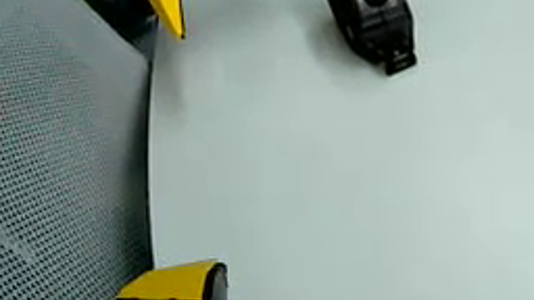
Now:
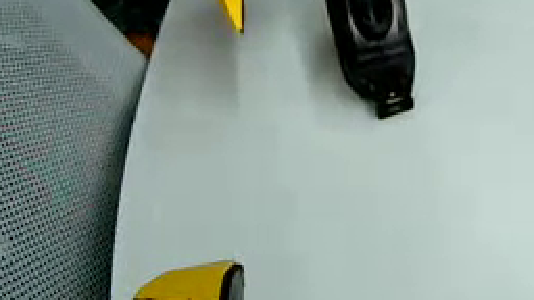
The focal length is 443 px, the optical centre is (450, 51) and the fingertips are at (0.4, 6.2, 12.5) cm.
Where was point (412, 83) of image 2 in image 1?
[412, 42]
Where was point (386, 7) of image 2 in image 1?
out of view
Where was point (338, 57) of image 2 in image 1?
[340, 29]
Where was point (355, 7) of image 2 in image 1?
out of view
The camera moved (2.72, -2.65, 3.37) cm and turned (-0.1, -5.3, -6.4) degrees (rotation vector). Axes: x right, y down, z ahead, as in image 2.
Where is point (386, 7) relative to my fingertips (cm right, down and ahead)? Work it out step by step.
In image 1: out of view, so can't triangulate
Depth ≈ 25.4 cm
Right of the camera = (x − centre x) × depth / focal length = (386 − 450) × 25.4 / 443 = -3.7 cm
Down from the camera = (y − centre y) × depth / focal length = (7 − 51) × 25.4 / 443 = -2.5 cm
From the fingertips = (right, down, depth) − fingertips = (-3.7, -2.5, 25.4) − (0.4, 6.2, 12.5) = (-4.1, -8.7, 12.9) cm
If I closed now, would that point be between the fingertips? no
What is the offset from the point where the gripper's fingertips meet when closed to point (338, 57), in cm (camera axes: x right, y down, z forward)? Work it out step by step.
In image 1: (340, 29)
Lens distortion: small
Without the rotation = (340, 29) rotated by (0.1, 5.3, 6.4) degrees = (386, 19)
Shift in x = 386 − 338 = 48 px
Pixels from centre = 386 − 450 = -64 px
Depth = (focal length × move right − pixels from centre × move ahead) / shift = (443 × 2.72 − (-64) × 3.37) / 48 = (1204.96 − (-215.68)) / 48 = 1420.64 / 48 = 29.6 cm
Right of the camera = (x − centre x) × depth / focal length = (338 − 450) × 29.6 / 443 = -7.5 cm
Down from the camera = (y − centre y) × depth / focal length = (57 − 51) × 29.6 / 443 = 0.4 cm
From the fingertips = (right, down, depth) − fingertips = (-7.5, 0.4, 29.6) − (0.4, 6.2, 12.5) = (-7.9, -5.8, 17.1) cm
If I closed now, would that point be between the fingertips? no
